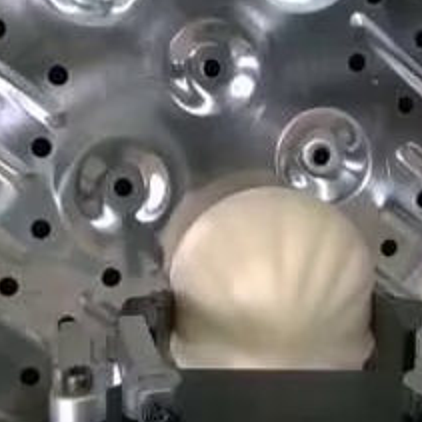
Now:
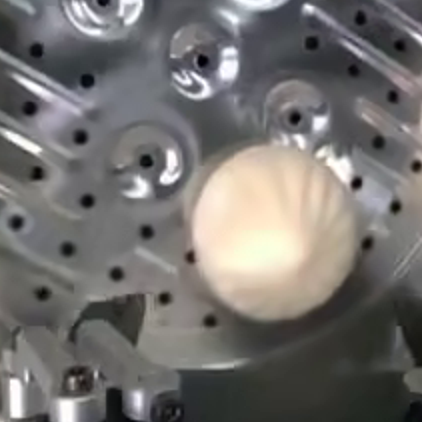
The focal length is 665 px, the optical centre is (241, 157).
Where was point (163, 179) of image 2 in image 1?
[141, 212]
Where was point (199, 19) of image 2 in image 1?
[213, 13]
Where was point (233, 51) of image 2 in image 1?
[252, 60]
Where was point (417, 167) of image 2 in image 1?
out of view
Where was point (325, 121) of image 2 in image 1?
[359, 164]
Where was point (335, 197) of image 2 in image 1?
[357, 274]
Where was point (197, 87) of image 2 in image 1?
[199, 100]
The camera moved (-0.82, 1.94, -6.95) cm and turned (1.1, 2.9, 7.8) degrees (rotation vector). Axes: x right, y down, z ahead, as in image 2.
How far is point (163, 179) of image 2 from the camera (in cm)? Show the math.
Same point in image 1: (141, 212)
Lens distortion: small
Corrected for the turn = (141, 212) rotated by (-1.1, -2.9, -7.8) degrees = (116, 241)
Shift in y = 241 - 179 = 62 px
Pixels from centre = 241 - 157 = 84 px
Depth = (focal length * move down - pixels from centre * move ahead) / shift = (665 * 1.94 - 84 * (-6.95)) / 62 = (1290.1 - (-583.8)) / 62 = 1873.9 / 62 = 30.2 cm
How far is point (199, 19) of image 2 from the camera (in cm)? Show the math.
Same point in image 1: (213, 13)
Lens distortion: small
Corrected for the turn = (213, 13) rotated by (-1.1, -2.9, -7.8) degrees = (161, 33)
Shift in x = 161 - 199 = -38 px
Pixels from centre = 161 - 241 = -80 px
Depth = (focal length * move right - pixels from centre * move ahead) / shift = (665 * (-0.82) - (-80) * (-6.95)) / (-38) = (-545.3 - 556) / (-38) = -1101.3 / (-38) = 29.0 cm
